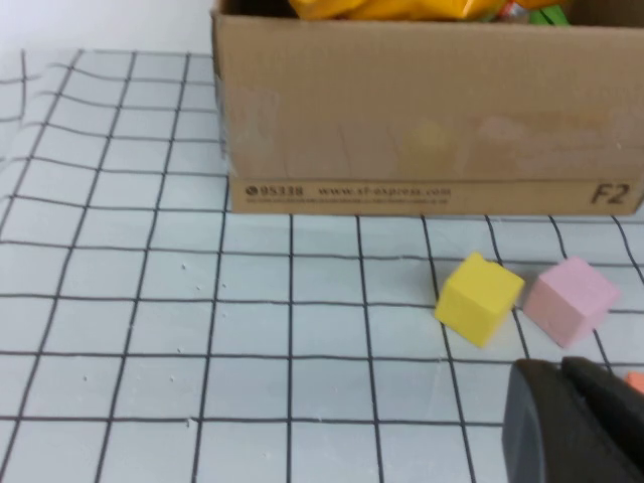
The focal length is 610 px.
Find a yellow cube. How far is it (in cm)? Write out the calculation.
Pixel: (479, 294)
Opposite edges: (457, 331), (497, 264)
Span in the image = sqrt((497 - 457)^2 + (331 - 264)^2) = 78 px
Physical span ≈ 5.0 cm
Depth = focal length * physical span / span in the image = 610 * 5.0 / 78 = 39.1 cm
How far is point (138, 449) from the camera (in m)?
0.330
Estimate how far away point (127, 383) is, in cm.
35.5
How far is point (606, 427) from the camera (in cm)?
8.7
